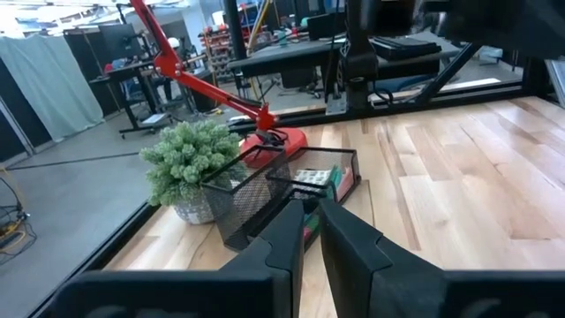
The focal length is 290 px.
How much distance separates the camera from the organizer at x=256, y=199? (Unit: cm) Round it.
35 centimetres.
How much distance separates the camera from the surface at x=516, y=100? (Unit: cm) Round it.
63 centimetres.
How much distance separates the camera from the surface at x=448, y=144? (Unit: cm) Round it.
51 centimetres.
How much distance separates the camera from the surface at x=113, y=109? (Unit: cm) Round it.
452 centimetres.
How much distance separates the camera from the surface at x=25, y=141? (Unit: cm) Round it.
363 centimetres.
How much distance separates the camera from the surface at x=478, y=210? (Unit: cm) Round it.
35 centimetres.
